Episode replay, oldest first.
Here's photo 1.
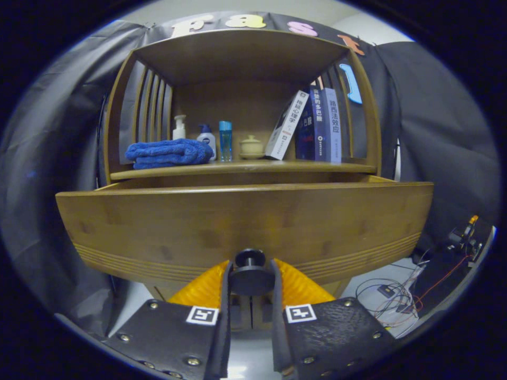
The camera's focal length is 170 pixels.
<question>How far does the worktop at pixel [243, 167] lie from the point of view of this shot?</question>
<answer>About 10.4 in</answer>
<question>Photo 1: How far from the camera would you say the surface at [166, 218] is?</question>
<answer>About 5.1 in</answer>
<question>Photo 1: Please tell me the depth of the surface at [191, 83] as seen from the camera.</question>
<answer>About 20.3 in</answer>
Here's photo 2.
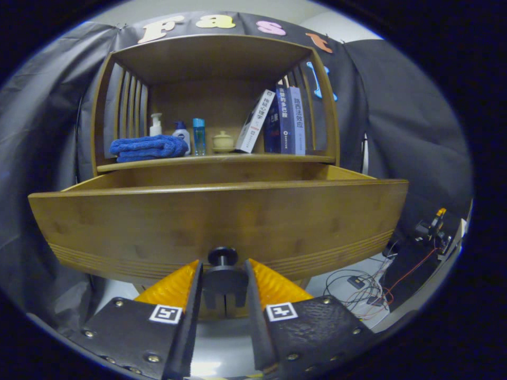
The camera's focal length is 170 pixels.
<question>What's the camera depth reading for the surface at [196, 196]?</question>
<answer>About 4.9 in</answer>
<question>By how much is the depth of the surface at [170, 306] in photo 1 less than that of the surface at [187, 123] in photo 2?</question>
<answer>20.7 in</answer>
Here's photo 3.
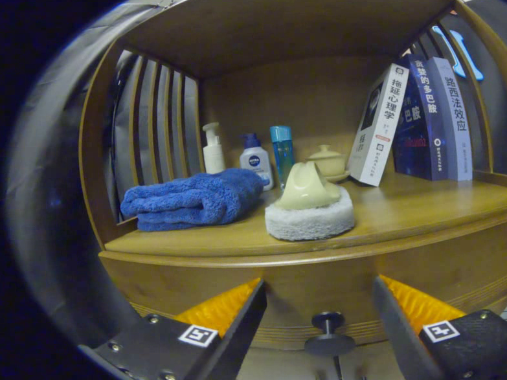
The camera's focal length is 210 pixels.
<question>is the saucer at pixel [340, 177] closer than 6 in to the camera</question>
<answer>No</answer>
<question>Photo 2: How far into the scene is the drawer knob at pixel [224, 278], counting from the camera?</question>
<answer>About 4.3 in</answer>
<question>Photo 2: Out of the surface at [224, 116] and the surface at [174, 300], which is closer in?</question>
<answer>The surface at [174, 300]</answer>
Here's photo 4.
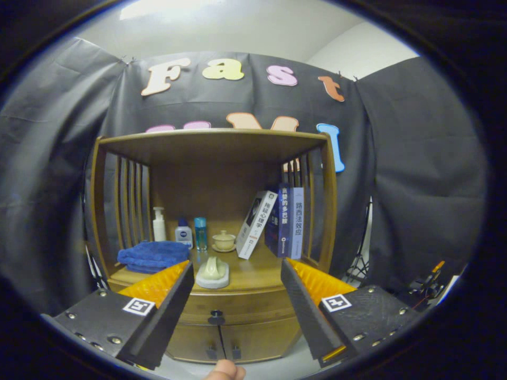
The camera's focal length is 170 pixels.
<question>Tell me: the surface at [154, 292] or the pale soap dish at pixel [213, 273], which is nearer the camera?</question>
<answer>The surface at [154, 292]</answer>
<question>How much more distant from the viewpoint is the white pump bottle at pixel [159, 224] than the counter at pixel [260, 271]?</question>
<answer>About 5.0 in</answer>
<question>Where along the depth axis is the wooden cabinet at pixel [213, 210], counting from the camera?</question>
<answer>About 25.7 in</answer>
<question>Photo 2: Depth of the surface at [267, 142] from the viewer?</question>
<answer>About 24.7 in</answer>
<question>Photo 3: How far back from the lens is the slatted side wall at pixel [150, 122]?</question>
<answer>About 13.1 in</answer>
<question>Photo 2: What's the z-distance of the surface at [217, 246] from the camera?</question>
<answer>About 5.5 in</answer>
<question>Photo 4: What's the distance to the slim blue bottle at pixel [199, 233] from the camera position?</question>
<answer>About 21.8 in</answer>
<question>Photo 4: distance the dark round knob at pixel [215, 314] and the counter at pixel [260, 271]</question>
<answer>About 7.0 in</answer>
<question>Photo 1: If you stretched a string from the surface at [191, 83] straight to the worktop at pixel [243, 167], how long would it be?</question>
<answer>About 21.6 in</answer>
